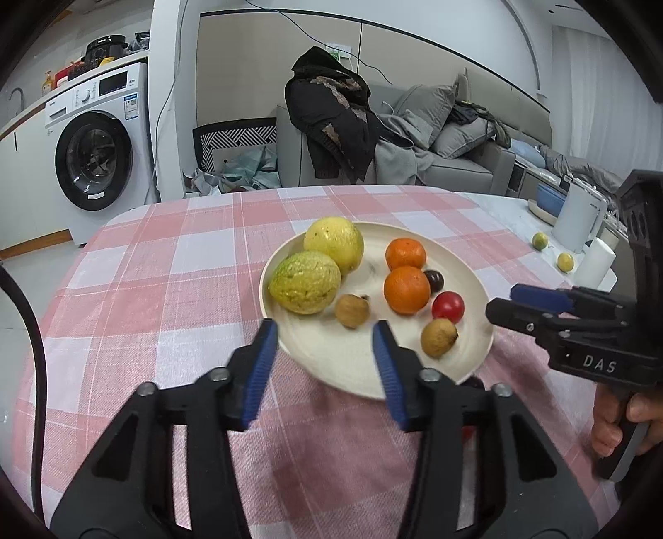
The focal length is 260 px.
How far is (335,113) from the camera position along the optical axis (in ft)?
2.548

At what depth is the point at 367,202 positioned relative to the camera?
39.2cm

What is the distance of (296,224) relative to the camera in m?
0.325

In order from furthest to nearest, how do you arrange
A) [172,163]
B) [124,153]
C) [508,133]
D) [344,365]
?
[508,133] → [172,163] → [124,153] → [344,365]

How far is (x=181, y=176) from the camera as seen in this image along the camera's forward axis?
102.0 centimetres

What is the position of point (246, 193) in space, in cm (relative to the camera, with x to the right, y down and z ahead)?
(-12.9, -10.9, 39.4)

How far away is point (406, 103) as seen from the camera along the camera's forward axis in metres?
1.255

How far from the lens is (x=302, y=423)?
0.134 metres

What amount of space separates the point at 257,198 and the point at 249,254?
5.81 inches

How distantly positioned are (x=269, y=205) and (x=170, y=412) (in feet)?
1.082

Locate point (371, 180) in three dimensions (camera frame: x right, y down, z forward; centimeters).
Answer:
(19.5, -33.3, 102.1)

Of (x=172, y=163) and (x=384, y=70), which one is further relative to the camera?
(x=384, y=70)

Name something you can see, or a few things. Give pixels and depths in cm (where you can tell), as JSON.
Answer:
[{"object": "red tomato", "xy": [448, 306], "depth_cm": 18.5}, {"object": "small brown fruit", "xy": [351, 311], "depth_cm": 18.6}, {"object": "white side table", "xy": [518, 220], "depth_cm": 65.7}, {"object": "cream plate", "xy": [332, 361], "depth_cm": 16.7}, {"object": "kettle", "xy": [578, 224]}]

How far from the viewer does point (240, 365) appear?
84 mm

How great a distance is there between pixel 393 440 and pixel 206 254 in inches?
9.89

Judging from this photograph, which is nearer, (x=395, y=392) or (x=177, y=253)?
(x=395, y=392)

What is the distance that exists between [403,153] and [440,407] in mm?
1100

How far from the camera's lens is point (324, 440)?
0.126 meters
